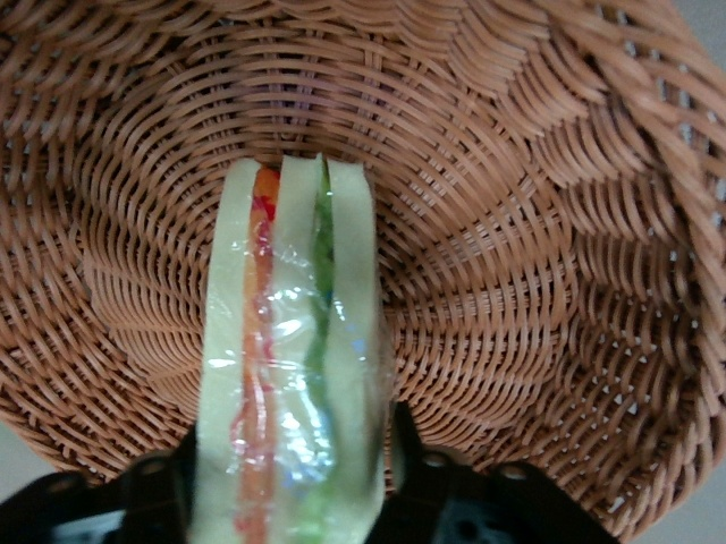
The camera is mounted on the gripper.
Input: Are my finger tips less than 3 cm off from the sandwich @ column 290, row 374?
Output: no
